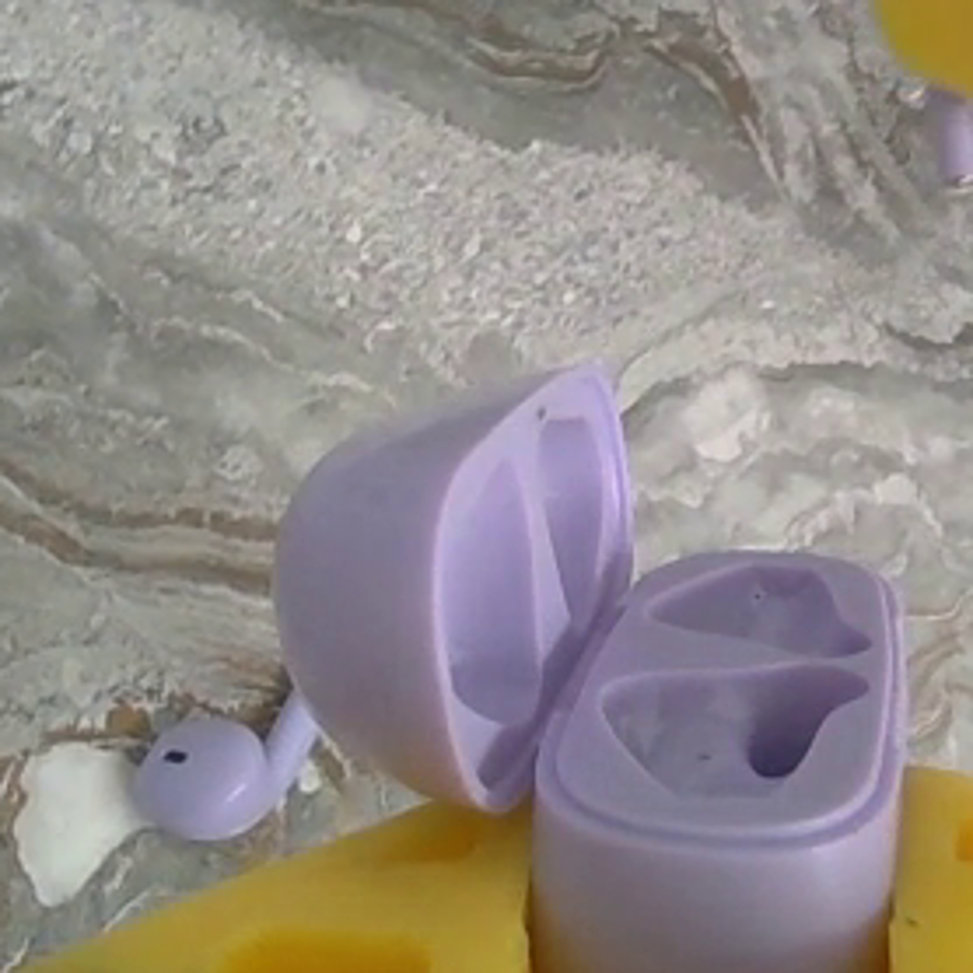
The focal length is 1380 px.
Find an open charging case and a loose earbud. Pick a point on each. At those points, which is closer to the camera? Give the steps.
Open charging case: at (715, 810), depth ≈ 7.0 cm
Loose earbud: at (208, 775), depth ≈ 18.0 cm
Comparison: 7.0 < 18.0
Answer: open charging case
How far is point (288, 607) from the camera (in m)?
0.076
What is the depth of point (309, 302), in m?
0.228
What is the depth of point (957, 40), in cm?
16.0
